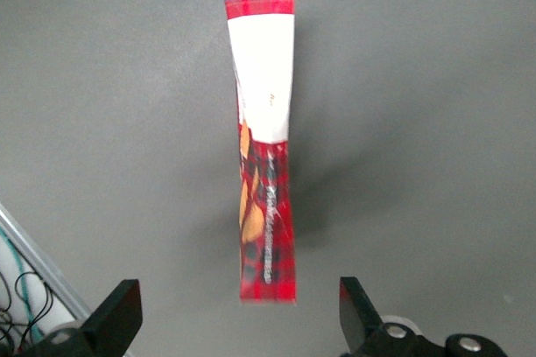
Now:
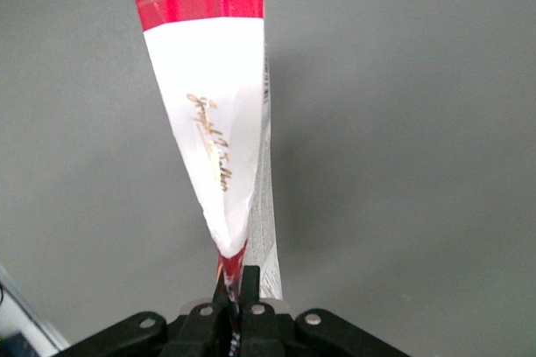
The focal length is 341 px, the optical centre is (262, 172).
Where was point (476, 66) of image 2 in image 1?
out of view
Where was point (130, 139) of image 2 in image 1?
[189, 122]
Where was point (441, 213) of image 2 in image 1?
out of view
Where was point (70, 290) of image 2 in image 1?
hidden
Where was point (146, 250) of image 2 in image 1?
[208, 246]
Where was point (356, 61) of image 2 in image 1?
[448, 19]
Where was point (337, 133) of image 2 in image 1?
[424, 106]
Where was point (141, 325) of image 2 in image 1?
on the gripper
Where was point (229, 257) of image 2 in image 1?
moved
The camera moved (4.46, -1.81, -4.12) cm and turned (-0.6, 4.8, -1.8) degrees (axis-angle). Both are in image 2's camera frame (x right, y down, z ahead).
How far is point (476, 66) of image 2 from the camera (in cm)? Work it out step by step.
Match in image 1: out of view, so can't triangulate
Depth by eye ≈ 35.0 cm
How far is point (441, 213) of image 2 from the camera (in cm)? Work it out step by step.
Match in image 1: out of view, so can't triangulate
Depth by eye ≈ 39.4 cm
